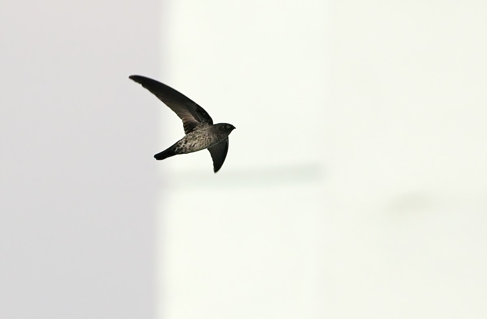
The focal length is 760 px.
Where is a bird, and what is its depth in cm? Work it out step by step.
Pixel: (190, 124)
Endpoints: (140, 75), (224, 161)
Apparent span = sqrt((224 - 140)^2 + (161 - 75)^2) = 120 px
True span ≈ 12.5 cm
Distance from the camera = focal length * true span / apparent span = 760 * 12.5 / 120 = 79.2 cm
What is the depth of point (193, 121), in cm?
80.6
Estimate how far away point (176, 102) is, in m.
0.790
